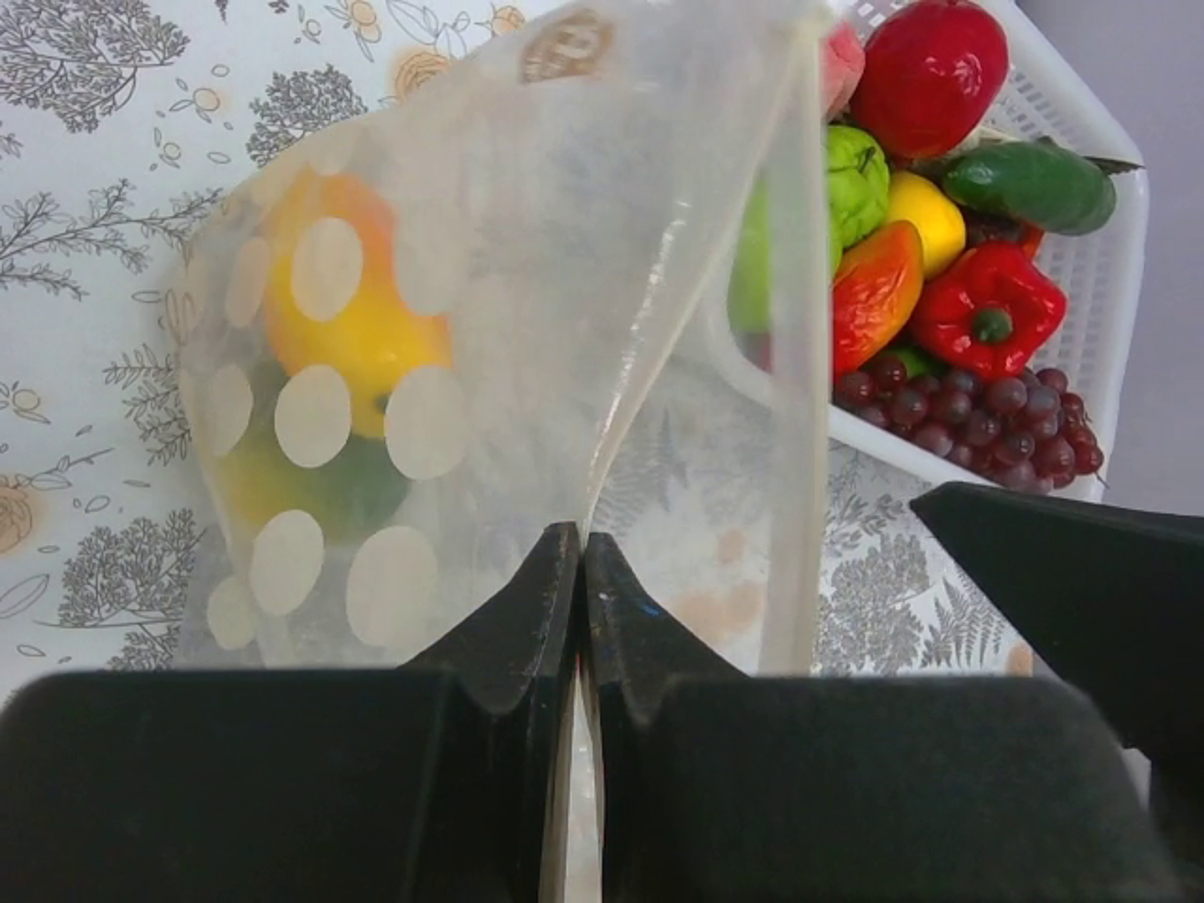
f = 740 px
The red pepper at column 984, row 315 has a width of 0.068 metres.
The basket sits 0.441 metres from the camera.
From where the picture was taken, the red pepper at column 984, row 315 is about 0.421 metres away.
From the basket at column 1043, row 98 to the red pepper at column 984, row 315 it is 0.145 metres.
